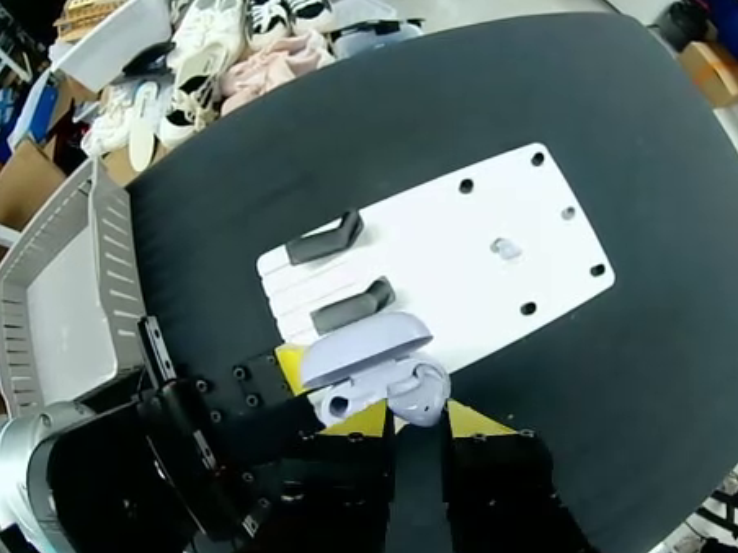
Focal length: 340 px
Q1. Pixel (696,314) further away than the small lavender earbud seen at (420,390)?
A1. Yes.

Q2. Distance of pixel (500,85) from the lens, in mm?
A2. 319

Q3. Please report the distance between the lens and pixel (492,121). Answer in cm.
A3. 31.2

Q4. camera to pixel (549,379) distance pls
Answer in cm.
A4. 26.5

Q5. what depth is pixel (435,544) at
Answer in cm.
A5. 25.0

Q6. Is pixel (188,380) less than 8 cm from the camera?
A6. No.

